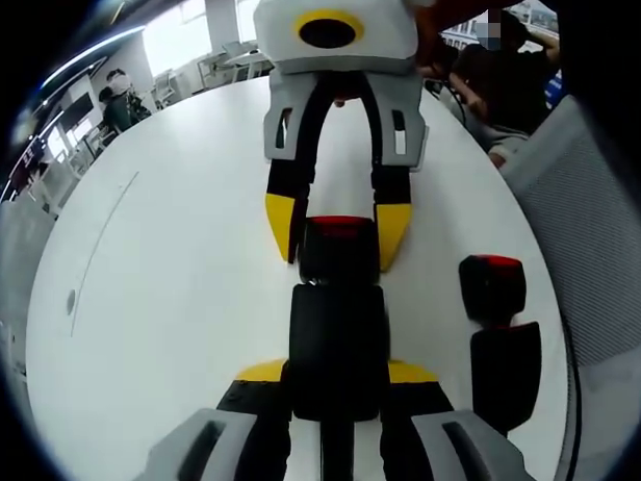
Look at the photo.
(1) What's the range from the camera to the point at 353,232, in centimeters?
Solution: I'd estimate 13.4 cm.
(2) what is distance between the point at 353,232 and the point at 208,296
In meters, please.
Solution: I'd say 0.115 m.
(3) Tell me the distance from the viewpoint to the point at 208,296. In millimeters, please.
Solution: Roughly 146 mm from the viewpoint.
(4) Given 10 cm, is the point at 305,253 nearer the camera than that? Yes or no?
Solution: No
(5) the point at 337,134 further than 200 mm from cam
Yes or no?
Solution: Yes
